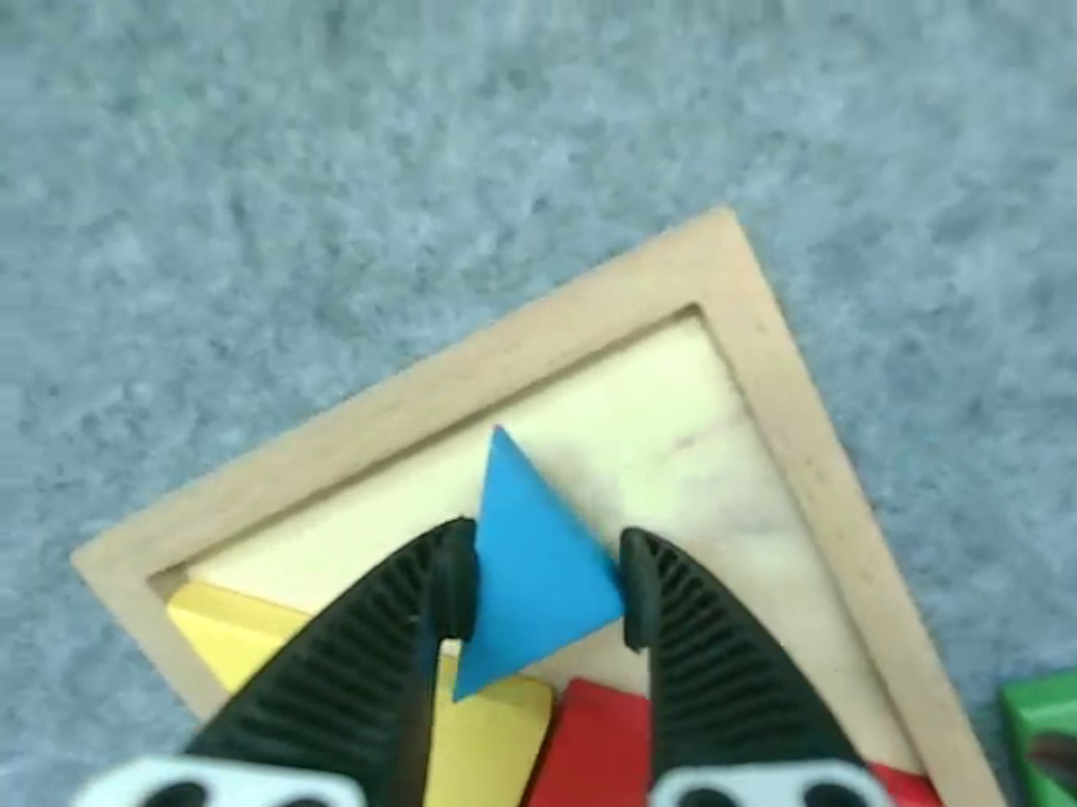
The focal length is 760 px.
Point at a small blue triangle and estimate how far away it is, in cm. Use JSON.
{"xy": [530, 564], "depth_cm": 11.1}
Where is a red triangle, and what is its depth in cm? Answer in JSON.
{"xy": [598, 748], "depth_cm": 13.2}
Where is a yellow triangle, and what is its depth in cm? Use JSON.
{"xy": [480, 740], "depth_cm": 13.7}
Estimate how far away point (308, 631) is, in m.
0.097
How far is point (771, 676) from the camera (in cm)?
9.0
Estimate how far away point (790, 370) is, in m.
0.113
